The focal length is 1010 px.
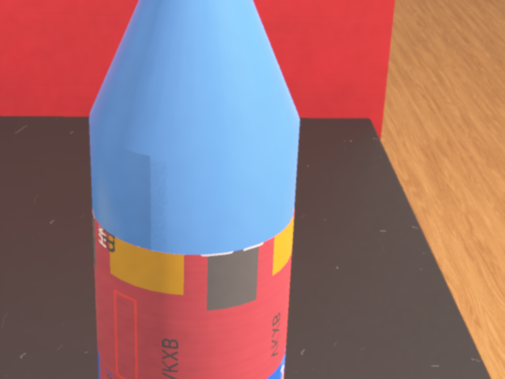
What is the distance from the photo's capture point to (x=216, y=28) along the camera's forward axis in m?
0.330

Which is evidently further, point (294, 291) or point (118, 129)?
point (294, 291)

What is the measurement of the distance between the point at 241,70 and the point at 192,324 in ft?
0.306

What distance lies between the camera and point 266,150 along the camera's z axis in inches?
13.41

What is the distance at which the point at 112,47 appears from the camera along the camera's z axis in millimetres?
819

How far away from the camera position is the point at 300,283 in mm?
618

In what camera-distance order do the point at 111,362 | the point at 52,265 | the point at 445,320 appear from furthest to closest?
the point at 52,265 → the point at 445,320 → the point at 111,362

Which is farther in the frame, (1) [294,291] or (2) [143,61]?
(1) [294,291]

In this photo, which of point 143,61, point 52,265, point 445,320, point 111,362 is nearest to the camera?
point 143,61

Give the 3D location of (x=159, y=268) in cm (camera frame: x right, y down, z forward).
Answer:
(-3.2, 2.8, 35.1)

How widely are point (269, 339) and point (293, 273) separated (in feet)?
0.815

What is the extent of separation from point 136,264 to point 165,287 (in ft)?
0.042

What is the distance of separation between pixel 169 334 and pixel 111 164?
0.216 ft

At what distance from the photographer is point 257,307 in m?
0.368

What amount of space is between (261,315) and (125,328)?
50mm

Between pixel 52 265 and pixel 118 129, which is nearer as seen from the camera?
pixel 118 129

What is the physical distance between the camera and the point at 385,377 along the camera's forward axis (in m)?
0.536

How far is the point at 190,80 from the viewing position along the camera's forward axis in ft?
1.082

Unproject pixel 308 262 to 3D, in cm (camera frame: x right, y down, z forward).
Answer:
(3.5, 4.7, 64.1)

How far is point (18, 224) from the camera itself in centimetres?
67.2

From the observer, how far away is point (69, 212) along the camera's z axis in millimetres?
690

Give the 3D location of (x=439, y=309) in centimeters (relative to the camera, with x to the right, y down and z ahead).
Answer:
(11.1, 7.1, 59.8)

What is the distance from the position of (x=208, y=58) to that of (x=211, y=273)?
7.6cm
